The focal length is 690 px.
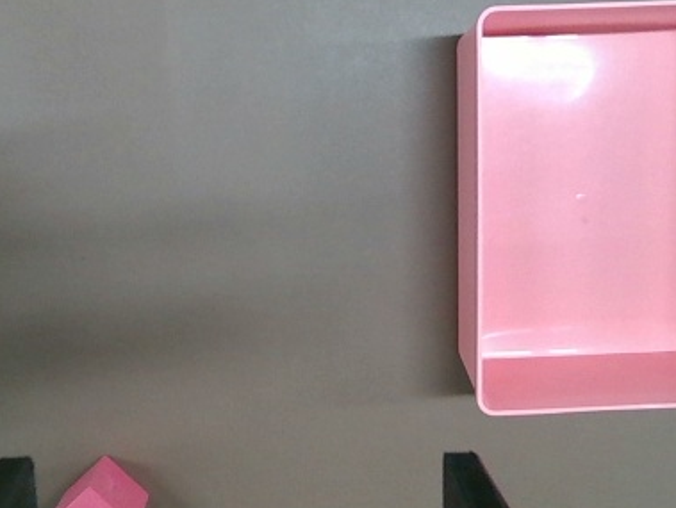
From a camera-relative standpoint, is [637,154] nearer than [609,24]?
No

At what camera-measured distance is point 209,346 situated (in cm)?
65.4

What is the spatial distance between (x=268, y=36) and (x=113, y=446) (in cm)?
41.8

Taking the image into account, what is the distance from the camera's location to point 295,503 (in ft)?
2.276

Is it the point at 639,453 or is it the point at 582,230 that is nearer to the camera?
the point at 582,230

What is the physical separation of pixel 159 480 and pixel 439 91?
458mm

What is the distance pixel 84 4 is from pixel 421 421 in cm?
49.7

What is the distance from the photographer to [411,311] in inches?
25.96

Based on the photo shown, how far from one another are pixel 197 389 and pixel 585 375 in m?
0.357

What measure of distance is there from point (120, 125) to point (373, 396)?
0.348m

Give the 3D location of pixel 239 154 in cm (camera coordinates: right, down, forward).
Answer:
(-8.9, -9.1, 61.7)

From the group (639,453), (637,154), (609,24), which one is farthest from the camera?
(639,453)

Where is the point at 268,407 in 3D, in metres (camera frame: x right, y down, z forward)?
(-0.068, 0.147, 0.670)

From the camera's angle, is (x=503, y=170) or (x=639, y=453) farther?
(x=639, y=453)

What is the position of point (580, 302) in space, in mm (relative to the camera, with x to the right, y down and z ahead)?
(226, 44, 669)

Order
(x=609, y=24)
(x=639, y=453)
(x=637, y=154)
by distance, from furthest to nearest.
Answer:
(x=639, y=453) → (x=637, y=154) → (x=609, y=24)

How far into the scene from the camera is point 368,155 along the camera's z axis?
0.626 meters

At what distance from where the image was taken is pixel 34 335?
0.640 metres

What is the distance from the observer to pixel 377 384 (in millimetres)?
672

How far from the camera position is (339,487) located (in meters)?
0.693

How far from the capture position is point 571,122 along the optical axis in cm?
63.2

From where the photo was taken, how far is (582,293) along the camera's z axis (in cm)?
66.7

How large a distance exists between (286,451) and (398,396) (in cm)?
12.2
